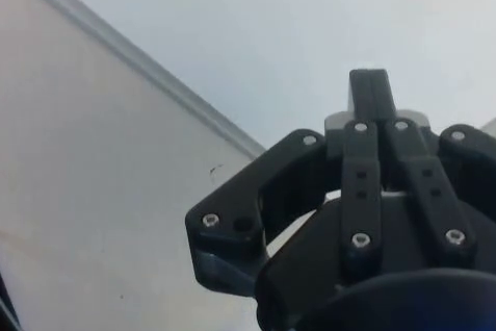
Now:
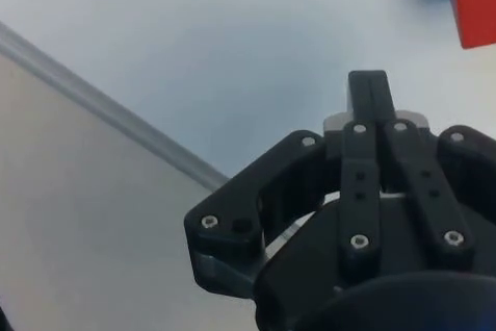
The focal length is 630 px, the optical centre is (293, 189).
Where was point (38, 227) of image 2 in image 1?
[19, 134]
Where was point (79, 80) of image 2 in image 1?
out of view
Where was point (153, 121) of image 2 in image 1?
[127, 34]
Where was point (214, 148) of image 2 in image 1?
[178, 61]
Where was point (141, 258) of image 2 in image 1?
[109, 166]
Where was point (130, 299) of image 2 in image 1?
[96, 207]
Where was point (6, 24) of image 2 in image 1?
out of view
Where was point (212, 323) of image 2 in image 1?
[168, 232]
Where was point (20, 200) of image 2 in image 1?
[5, 107]
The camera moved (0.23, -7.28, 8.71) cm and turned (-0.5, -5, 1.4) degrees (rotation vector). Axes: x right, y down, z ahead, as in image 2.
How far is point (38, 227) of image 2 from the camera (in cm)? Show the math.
Same point in image 1: (19, 134)
Lens distortion: small
With the camera's turn undone = (19, 134) rotated by (0.5, 5, -1.4) degrees = (81, 136)
Parallax in y = 136 − 227 = -91 px
Pixels from centre = 136 − 189 = -53 px
Depth = (focal length × move down − pixels from centre × move ahead) / parallax = (630 × (-7.28) − (-53) × 8.71) / (-91) = (-4586.4 − (-461.63)) / (-91) = -4124.77 / (-91) = 45.3 cm
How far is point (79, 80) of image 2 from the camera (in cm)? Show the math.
Same point in image 1: out of view, so can't triangulate
Depth by eye ≈ 36.6 cm
